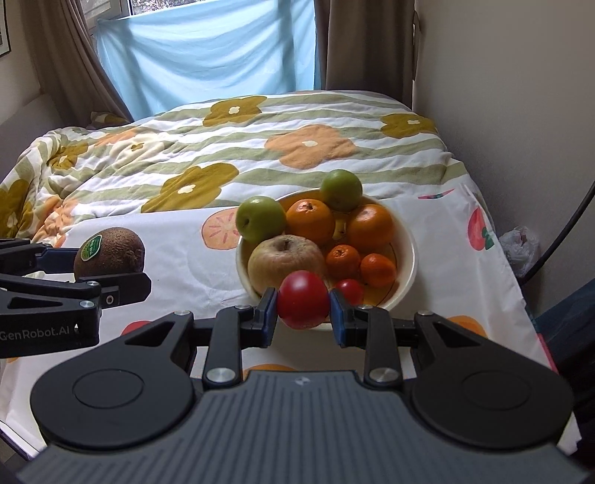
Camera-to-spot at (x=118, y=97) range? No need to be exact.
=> 130 centimetres
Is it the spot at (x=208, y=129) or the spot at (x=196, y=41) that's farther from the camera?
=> the spot at (x=196, y=41)
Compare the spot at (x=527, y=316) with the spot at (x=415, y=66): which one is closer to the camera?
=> the spot at (x=527, y=316)
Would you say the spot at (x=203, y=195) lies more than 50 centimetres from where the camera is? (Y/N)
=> Y
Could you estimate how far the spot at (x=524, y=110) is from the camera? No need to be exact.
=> 57 centimetres
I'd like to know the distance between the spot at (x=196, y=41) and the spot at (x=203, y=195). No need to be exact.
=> 111 centimetres
